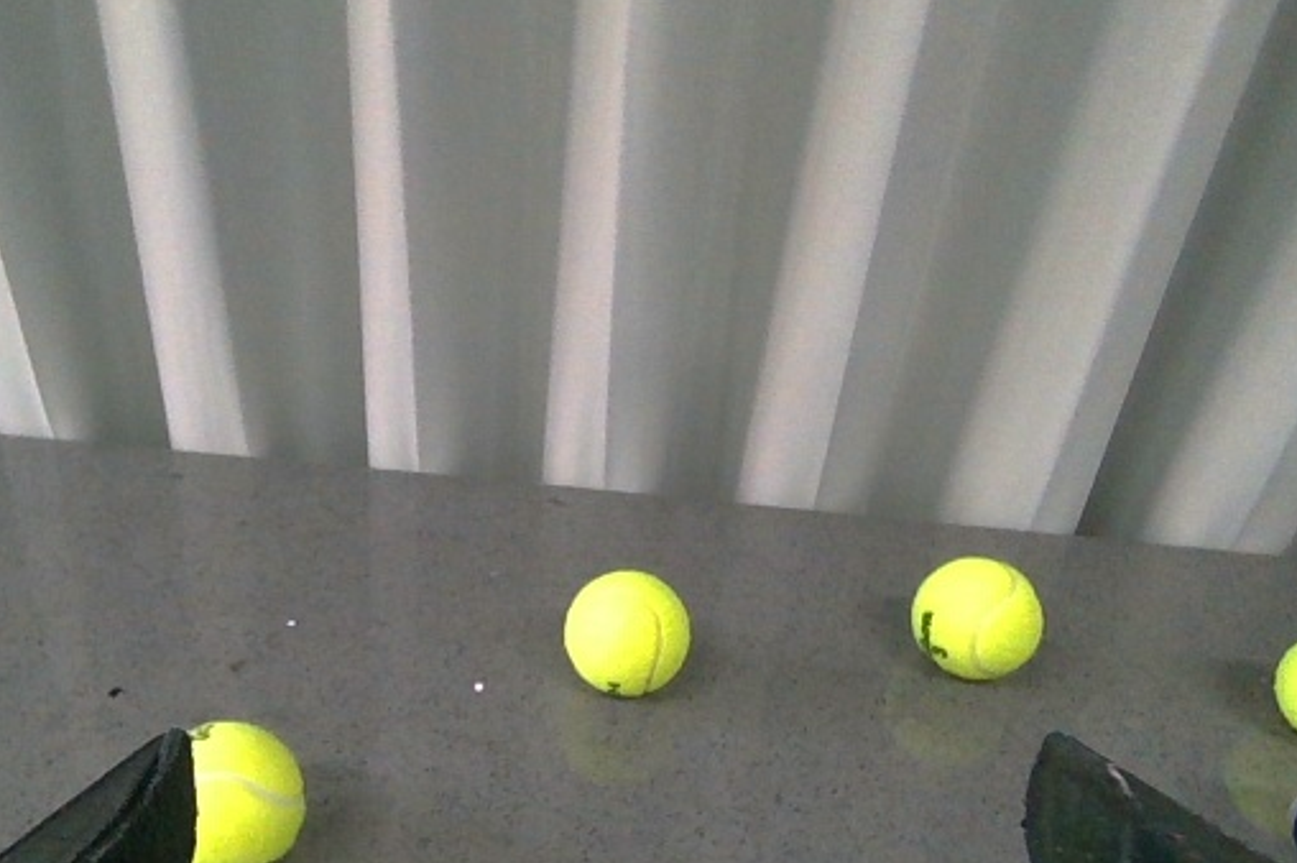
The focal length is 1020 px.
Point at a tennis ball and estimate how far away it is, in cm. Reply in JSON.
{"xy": [979, 616], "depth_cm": 55.2}
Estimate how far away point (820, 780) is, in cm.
50.5
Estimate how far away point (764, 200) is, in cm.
65.2
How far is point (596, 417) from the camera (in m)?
0.731
